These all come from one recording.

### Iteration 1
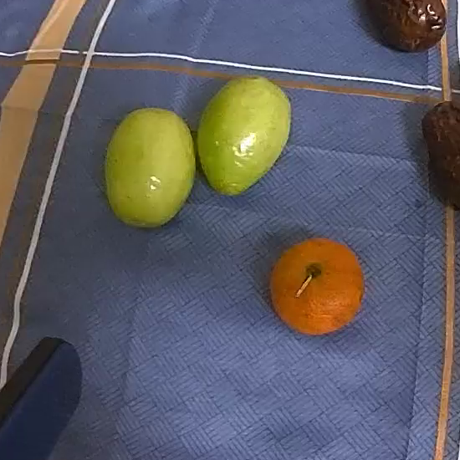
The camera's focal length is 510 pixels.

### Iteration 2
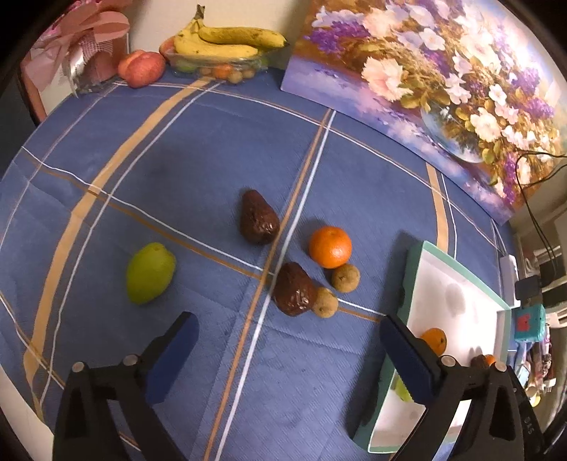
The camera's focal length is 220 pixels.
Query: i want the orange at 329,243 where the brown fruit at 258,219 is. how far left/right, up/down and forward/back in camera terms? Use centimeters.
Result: left by 6.0; up by 2.0; back by 0.6
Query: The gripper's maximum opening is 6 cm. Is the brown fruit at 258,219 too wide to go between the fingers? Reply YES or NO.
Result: NO
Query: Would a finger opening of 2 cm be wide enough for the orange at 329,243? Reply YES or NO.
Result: NO
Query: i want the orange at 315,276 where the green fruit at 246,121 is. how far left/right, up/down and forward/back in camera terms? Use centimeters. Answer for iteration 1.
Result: left by 2.7; up by 5.9; forward by 2.3
